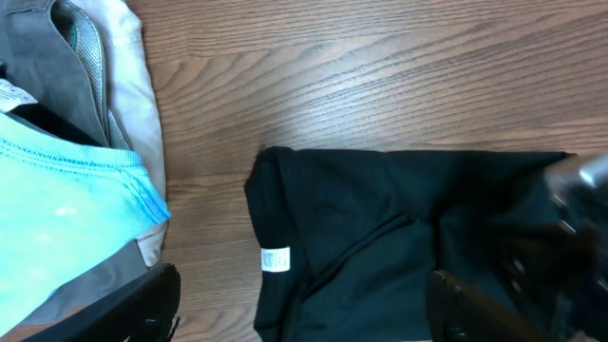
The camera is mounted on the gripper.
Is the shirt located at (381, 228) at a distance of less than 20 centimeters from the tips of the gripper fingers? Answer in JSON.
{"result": false}
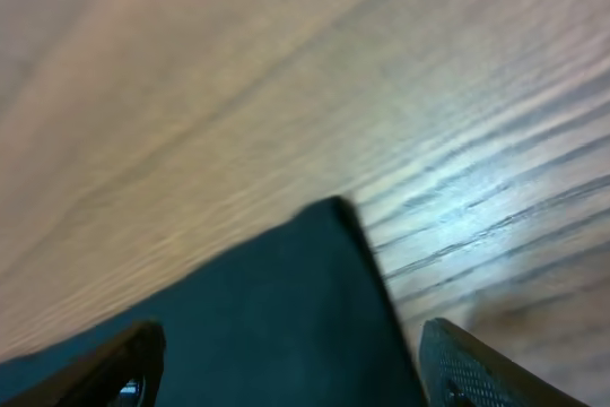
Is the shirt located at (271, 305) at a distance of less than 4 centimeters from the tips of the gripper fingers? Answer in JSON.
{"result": false}
